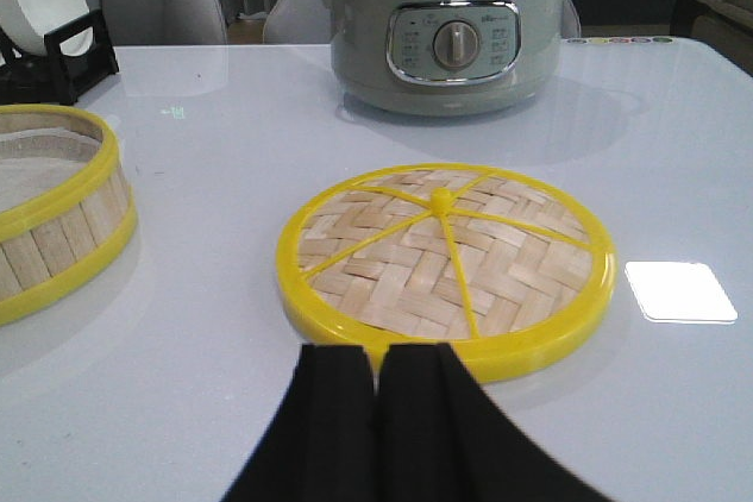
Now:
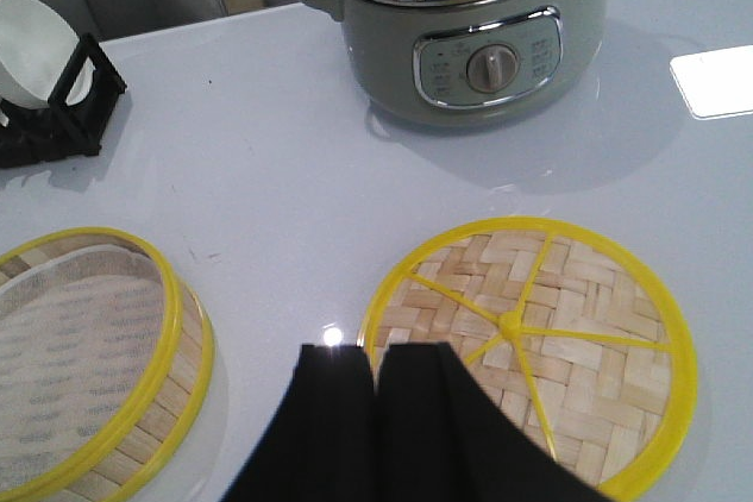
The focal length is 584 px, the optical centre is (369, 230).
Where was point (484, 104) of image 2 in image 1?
[446, 81]
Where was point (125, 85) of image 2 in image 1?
[118, 68]
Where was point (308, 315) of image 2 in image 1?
[241, 218]
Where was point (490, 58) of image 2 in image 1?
[455, 33]
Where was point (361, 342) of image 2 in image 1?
[289, 224]
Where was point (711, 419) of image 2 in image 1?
[630, 316]
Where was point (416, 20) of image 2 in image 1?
out of view
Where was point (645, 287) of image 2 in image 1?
[573, 211]
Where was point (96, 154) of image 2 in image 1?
[71, 105]
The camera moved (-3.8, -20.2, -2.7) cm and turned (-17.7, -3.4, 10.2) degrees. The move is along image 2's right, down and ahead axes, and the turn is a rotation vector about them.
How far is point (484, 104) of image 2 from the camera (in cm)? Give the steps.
In image 1: (446, 81)
Lens distortion: small
Corrected for the turn = (446, 81) rotated by (17.7, 3.4, -10.2) degrees = (446, -154)
Disparity in y = -154 − 104 = -258 px
Pixels from centre = -154 − 230 = -384 px
Depth = (focal length × move down − pixels from centre × move ahead) / disparity = (584 × (-20.2) − (-384) × (-2.7)) / (-258) = (-11796.8 − 1036.8) / (-258) = -12833.6 / (-258) = 49.7 cm
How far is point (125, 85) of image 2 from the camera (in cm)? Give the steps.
In image 1: (118, 68)
Lens distortion: small
Corrected for the turn = (118, 68) rotated by (17.7, 3.4, -10.2) degrees = (84, -90)
Disparity in y = -90 − 85 = -175 px
Pixels from centre = -90 − 230 = -320 px
Depth = (focal length × move down − pixels from centre × move ahead) / disparity = (584 × (-20.2) − (-320) × (-2.7)) / (-175) = (-11796.8 − 864) / (-175) = -12660.8 / (-175) = 72.3 cm
